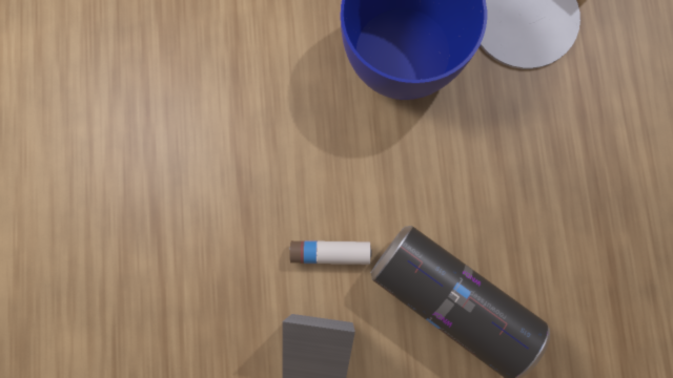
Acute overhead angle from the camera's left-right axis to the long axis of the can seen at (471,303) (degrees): 36°
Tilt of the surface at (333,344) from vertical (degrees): 35°
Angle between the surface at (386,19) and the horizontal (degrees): 0°
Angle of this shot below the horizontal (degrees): 81°
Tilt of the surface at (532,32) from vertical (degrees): 90°
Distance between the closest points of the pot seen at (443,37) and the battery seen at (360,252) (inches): 4.7 inches
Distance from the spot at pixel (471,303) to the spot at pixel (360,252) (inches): 3.7 inches
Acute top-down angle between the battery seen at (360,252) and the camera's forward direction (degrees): 86°
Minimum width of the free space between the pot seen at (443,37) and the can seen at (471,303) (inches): 4.0 inches
